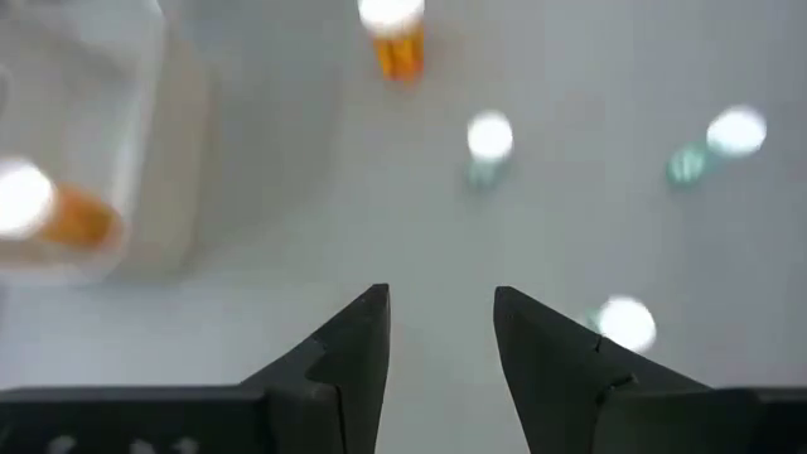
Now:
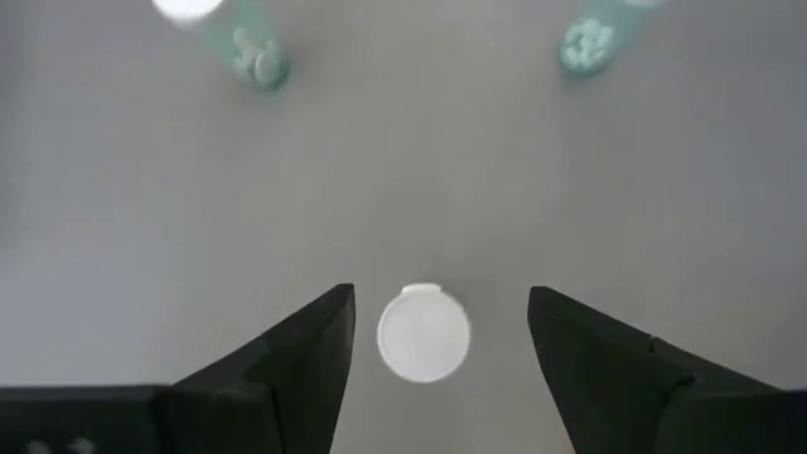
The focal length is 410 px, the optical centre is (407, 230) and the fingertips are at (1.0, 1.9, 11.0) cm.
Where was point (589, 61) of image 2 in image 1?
[689, 177]
